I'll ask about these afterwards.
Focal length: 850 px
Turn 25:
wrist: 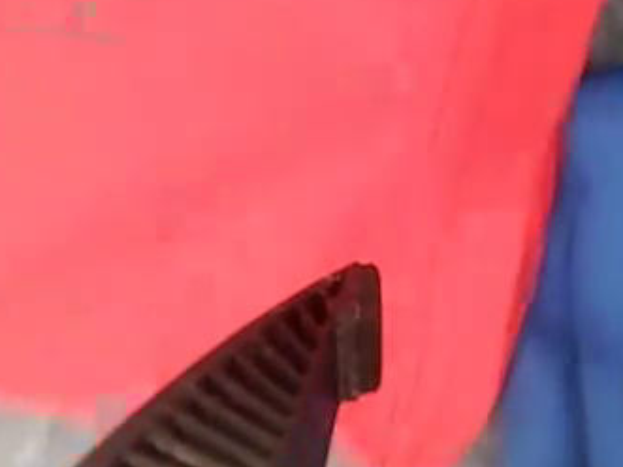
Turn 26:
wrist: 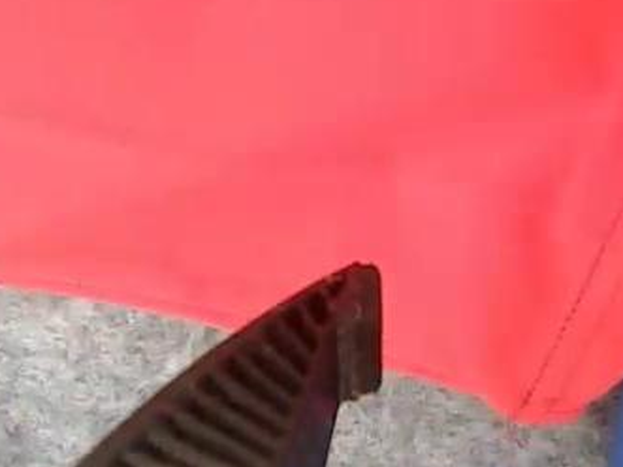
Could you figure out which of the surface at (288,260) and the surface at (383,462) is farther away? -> The surface at (383,462).
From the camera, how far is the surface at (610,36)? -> 15.9 centimeters.
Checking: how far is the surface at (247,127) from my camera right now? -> 18.2 centimeters.
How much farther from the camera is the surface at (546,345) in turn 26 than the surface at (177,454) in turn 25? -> 9.5 centimeters.
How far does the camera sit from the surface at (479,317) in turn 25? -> 17.1 centimeters.
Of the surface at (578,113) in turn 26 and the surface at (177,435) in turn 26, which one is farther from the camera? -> The surface at (578,113) in turn 26.
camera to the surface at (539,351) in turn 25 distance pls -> 17.8 centimeters.
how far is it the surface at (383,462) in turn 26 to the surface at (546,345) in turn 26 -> 6.6 centimeters.
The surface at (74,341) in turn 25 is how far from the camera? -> 20.3 centimeters.
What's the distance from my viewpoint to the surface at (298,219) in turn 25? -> 17.8 centimeters.
